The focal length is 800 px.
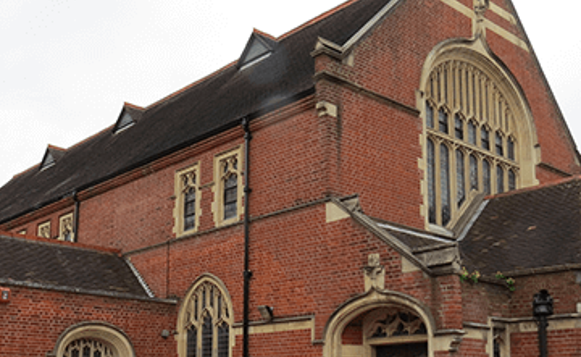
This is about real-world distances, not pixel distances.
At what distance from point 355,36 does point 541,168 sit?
7688 millimetres

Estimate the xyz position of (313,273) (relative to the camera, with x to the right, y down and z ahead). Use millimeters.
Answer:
(470, 1938, 16168)

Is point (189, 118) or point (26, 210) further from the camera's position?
point (26, 210)

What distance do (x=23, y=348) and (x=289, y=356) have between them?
584cm

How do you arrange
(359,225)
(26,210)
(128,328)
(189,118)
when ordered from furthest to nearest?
(26,210), (189,118), (128,328), (359,225)

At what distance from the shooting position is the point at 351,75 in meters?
17.3

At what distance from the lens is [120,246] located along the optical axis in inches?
885

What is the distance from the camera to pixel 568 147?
23979 millimetres

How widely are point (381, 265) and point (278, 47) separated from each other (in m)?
9.82

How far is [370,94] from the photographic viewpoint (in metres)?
17.6

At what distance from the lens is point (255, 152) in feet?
60.5

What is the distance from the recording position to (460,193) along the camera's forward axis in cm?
1969

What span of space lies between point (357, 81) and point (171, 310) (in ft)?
24.2

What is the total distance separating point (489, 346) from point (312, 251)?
3987 mm

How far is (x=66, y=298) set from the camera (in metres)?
17.8

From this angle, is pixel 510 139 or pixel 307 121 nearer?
pixel 307 121

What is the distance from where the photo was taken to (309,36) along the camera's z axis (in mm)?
21273

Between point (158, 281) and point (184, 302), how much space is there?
140cm

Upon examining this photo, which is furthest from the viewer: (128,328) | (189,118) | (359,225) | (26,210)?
(26,210)

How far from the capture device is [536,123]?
22359 millimetres

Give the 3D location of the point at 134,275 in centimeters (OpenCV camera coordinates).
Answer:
(-424, 263, 2132)

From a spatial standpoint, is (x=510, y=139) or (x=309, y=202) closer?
(x=309, y=202)

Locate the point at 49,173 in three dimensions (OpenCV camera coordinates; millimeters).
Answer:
(-9959, -209, 32291)
